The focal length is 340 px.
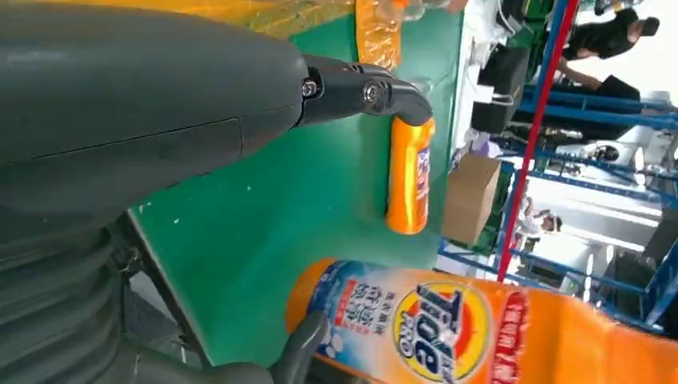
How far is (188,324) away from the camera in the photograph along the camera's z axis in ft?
1.099

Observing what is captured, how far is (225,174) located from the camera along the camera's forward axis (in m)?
0.335

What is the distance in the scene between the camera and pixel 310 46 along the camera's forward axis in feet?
1.281
